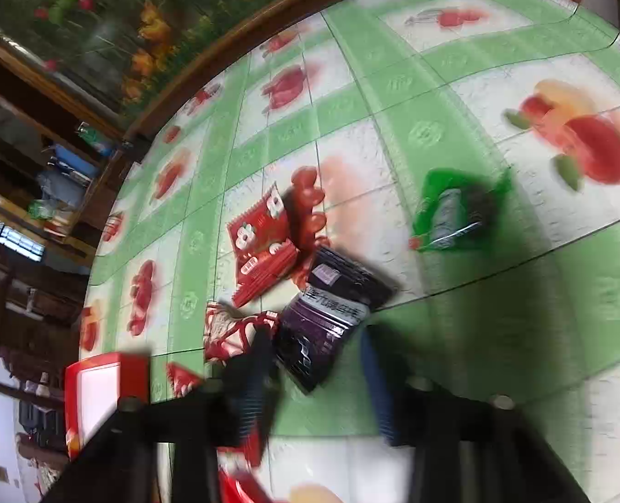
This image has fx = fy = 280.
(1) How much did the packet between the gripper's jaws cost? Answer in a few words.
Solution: Can't tell from the photo.
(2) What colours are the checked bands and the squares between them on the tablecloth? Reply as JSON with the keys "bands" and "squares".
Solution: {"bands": "green", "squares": "white"}
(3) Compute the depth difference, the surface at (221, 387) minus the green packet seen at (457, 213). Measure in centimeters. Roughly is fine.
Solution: -3 centimeters
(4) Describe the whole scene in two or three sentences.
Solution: A black two-fingered gripper reaches over a table covered with a checked, fruit-patterned cloth. Several small shiny wrapped packets lie on the cloth, with a dark one near the gripper's fingers. The view is tilted, and a cluttered, dimmer part of the room shows at the left.
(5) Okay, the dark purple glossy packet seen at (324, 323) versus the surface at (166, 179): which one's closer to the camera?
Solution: the dark purple glossy packet seen at (324, 323)
